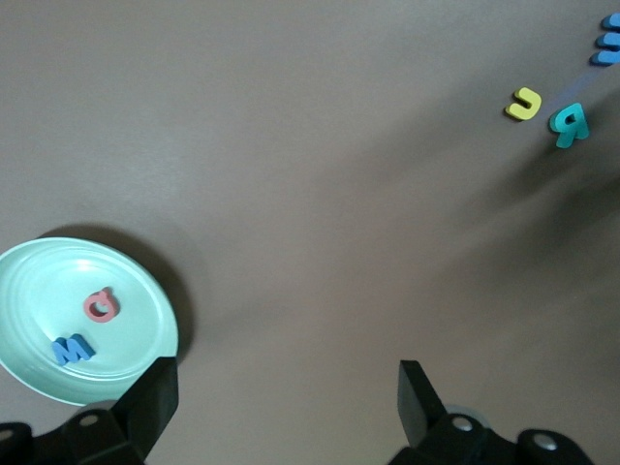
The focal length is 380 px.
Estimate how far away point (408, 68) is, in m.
0.325
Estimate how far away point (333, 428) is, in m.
0.455
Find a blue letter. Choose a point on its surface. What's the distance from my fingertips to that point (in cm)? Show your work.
Where the fingertips would meet: at (289, 378), depth ~ 16.4 cm
Blue letter: at (569, 121), depth ~ 34.0 cm
Forward = object depth - fingertip depth = 34.0 - 16.4 = 17.6 cm
Right of the fingertips ~ 24.4 cm
Down from the fingertips ~ -16.7 cm
Distance = sqrt(forward**2 + right**2 + down**2) = sqrt(17.6**2 + 24.4**2 + (-16.7)**2) = 34.4 cm
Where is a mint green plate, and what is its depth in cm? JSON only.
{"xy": [48, 275], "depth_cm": 37.8}
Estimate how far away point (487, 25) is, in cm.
31.5
